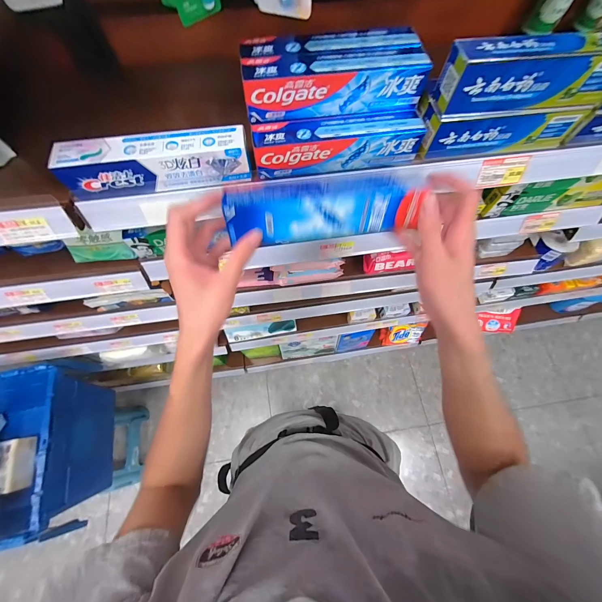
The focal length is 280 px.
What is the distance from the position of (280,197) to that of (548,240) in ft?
2.878

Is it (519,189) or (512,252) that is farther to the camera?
(512,252)

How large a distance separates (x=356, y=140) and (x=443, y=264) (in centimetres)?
18.0

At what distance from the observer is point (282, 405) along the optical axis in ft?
4.653

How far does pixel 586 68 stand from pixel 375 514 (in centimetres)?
51.2

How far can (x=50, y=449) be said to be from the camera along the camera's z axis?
2.299 ft

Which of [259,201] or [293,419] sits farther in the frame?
[293,419]

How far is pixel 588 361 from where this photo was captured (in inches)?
55.23

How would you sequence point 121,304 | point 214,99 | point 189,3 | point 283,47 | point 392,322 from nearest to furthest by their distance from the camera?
point 189,3 < point 283,47 < point 214,99 < point 121,304 < point 392,322

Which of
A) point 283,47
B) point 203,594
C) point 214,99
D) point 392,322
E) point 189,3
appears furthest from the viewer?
point 392,322

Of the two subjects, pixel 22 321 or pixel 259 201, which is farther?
pixel 22 321

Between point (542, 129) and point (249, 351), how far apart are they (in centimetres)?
114.9

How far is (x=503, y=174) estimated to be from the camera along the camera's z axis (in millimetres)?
391

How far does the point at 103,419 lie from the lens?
0.914 m

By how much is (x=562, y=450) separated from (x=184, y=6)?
1.908 m

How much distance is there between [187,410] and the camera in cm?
31.9

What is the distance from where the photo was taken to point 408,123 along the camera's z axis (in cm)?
33.9

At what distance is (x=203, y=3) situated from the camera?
24.7 cm

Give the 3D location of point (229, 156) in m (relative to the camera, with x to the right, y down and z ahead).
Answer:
(-0.084, -0.169, 0.324)

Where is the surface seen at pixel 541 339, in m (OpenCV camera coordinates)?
(1.241, 0.198, 1.427)

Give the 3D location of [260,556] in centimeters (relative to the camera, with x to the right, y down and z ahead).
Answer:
(-3.6, 22.5, 24.3)

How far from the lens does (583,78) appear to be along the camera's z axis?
297 mm

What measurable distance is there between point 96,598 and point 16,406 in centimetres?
116.0
